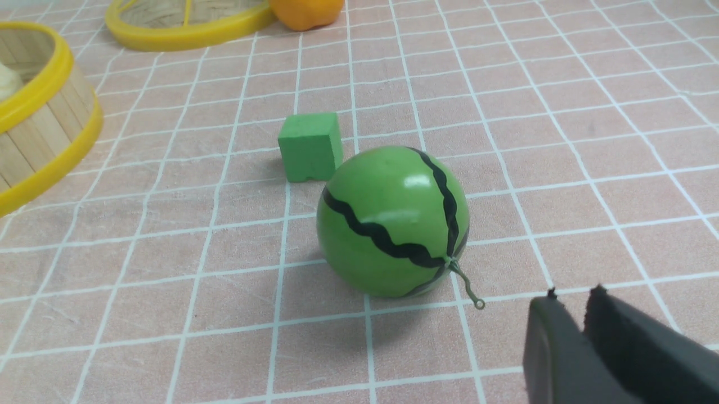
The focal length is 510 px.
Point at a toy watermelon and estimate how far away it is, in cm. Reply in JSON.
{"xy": [394, 221], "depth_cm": 22.6}
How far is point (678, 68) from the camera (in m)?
0.403
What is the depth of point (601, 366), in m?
0.086
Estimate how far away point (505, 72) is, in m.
0.428
